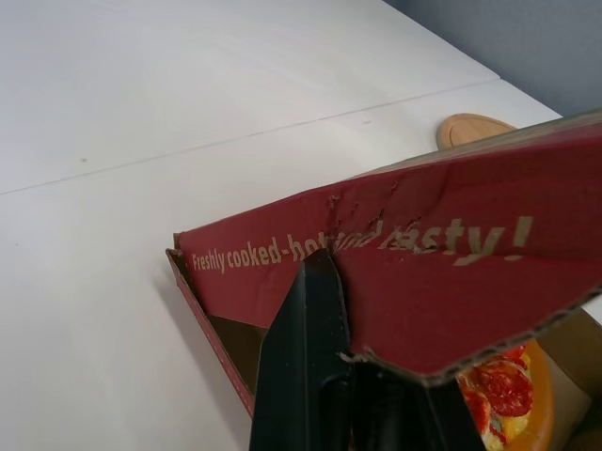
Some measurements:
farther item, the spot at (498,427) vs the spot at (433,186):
the spot at (498,427)
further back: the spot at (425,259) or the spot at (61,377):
the spot at (61,377)
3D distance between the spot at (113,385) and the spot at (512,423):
0.221 m
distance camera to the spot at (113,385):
0.193 m
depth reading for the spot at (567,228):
0.060 m
